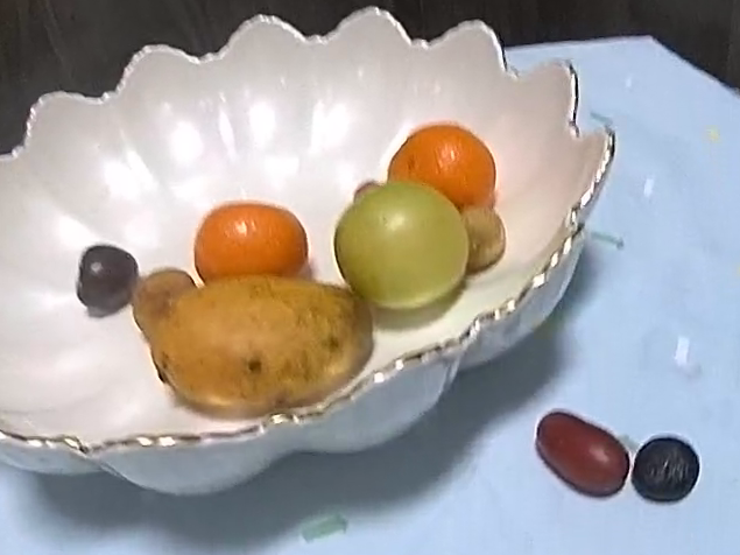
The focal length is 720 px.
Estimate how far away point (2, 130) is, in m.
0.463
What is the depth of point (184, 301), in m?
0.236
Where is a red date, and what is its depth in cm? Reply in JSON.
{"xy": [575, 445], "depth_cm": 21.3}
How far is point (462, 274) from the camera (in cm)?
25.7
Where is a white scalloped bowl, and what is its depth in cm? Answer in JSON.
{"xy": [289, 119], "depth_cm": 35.5}
